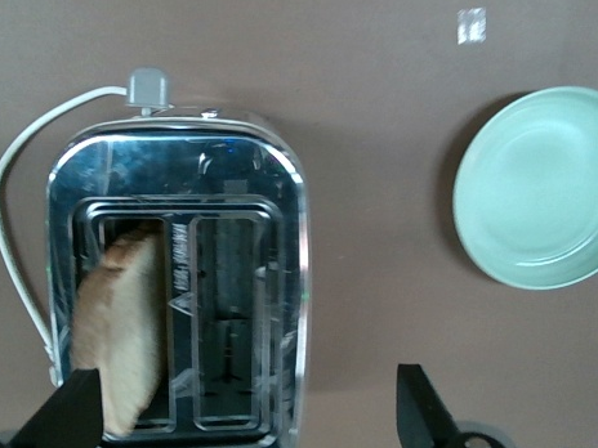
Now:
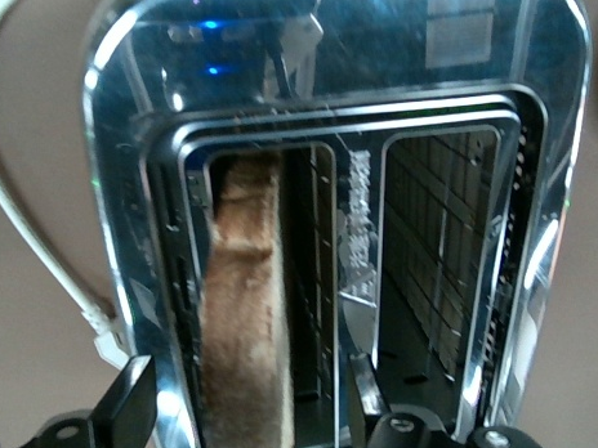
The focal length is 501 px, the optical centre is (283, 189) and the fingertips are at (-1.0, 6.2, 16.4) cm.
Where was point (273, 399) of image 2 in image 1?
[105, 335]
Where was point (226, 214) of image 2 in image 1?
[110, 251]
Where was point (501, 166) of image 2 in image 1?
[258, 239]
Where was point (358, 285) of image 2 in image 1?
[180, 300]
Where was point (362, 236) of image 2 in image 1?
[182, 270]
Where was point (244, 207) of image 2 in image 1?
[120, 248]
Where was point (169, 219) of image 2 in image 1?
[82, 252]
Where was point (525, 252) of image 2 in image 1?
[279, 291]
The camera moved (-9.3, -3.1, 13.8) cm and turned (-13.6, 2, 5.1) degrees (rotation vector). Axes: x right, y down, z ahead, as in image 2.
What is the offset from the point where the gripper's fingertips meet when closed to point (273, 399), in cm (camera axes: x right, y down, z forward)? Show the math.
In image 1: (105, 335)
Lens distortion: small
With the camera's turn undone = (105, 335) rotated by (13.6, -2, -5.1) degrees = (101, 229)
Shift in x = 101 - 273 = -172 px
Pixels from centre = 101 - 283 = -182 px
Depth = (focal length × move right - pixels from centre × move ahead) / shift = (501 × (-9.3) - (-182) × 13.8) / (-172) = (-4659.3 - (-2511.6)) / (-172) = -2147.7 / (-172) = 12.5 cm
Right of the camera = (x - centre x) × depth / focal length = (273 - 283) × 12.5 / 501 = -0.2 cm
Down from the camera = (y - centre y) × depth / focal length = (399 - 189) × 12.5 / 501 = 5.2 cm
Offset = (right, down, depth) - fingertips = (-0.2, 5.2, 12.5) - (-1.0, 6.2, 16.4) = (0.8, -1.0, -3.9) cm
Between the fingers? maybe
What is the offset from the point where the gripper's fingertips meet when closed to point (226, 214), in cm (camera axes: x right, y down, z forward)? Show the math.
In image 1: (110, 251)
Lens distortion: small
With the camera's turn undone = (110, 251) rotated by (13.6, -2, -5.1) degrees = (92, 148)
Shift in x = 92 - 226 = -134 px
Pixels from centre = 92 - 283 = -191 px
Depth = (focal length × move right - pixels from centre × move ahead) / shift = (501 × (-9.3) - (-191) × 13.8) / (-134) = (-4659.3 - (-2635.8)) / (-134) = -2023.5 / (-134) = 15.1 cm
Right of the camera = (x - centre x) × depth / focal length = (226 - 283) × 15.1 / 501 = -1.7 cm
Down from the camera = (y - centre y) × depth / focal length = (214 - 189) × 15.1 / 501 = 0.8 cm
Offset = (right, down, depth) - fingertips = (-1.7, 0.8, 15.1) - (-1.0, 6.2, 16.4) = (-0.7, -5.4, -1.3) cm
Between the fingers? no
